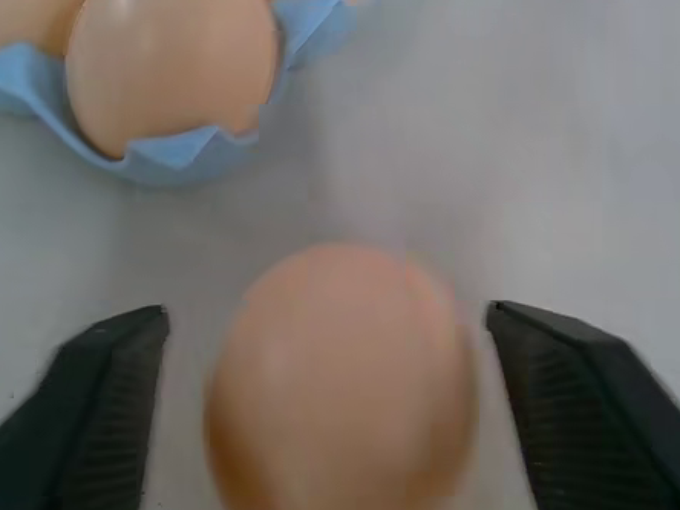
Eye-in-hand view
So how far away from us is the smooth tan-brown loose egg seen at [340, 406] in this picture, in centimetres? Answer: approximately 7.9 cm
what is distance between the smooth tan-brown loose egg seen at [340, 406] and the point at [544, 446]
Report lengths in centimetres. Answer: approximately 2.8 cm
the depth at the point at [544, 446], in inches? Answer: approximately 3.2 in
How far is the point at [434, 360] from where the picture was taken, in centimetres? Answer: approximately 8.4 cm
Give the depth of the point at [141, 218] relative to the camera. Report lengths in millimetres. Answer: approximately 138 mm
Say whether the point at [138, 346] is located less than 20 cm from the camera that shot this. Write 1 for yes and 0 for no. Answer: 1
